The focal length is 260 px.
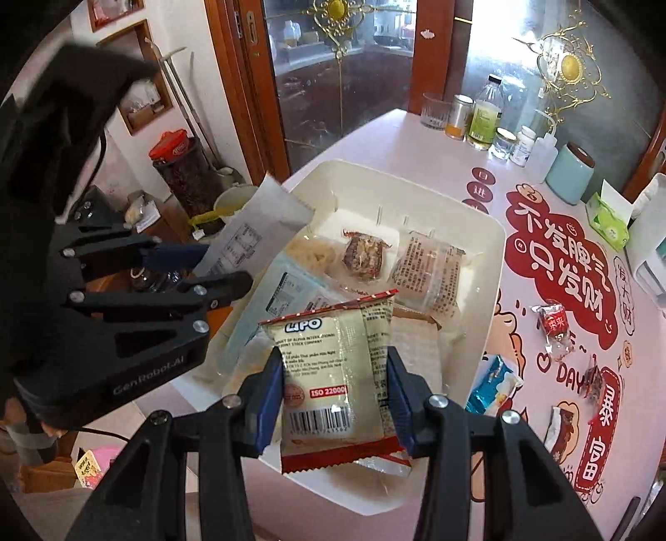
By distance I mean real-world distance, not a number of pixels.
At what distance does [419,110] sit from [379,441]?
0.745m

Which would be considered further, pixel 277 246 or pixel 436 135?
pixel 436 135

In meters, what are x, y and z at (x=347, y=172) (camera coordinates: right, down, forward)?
(0.017, -0.146, 0.306)

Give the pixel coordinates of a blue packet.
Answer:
(493, 387)

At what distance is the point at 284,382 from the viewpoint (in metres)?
0.108

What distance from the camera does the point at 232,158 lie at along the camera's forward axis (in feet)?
3.832

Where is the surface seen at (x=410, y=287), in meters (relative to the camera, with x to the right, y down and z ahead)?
(0.079, 0.001, 0.255)

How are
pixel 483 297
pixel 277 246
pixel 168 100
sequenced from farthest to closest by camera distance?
pixel 168 100, pixel 483 297, pixel 277 246

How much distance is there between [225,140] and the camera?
1.071 m

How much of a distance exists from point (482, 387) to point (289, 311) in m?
0.216

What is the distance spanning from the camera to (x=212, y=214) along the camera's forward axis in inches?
44.42

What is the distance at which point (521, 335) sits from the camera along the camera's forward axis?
10.33 inches

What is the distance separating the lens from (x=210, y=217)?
3.683 ft

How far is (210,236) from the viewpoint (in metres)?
1.272

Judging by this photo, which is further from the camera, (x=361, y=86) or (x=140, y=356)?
(x=361, y=86)

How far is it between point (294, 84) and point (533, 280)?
3.157 ft

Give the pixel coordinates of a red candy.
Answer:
[554, 323]

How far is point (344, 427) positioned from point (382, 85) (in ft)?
2.723

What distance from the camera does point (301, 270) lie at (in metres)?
0.239
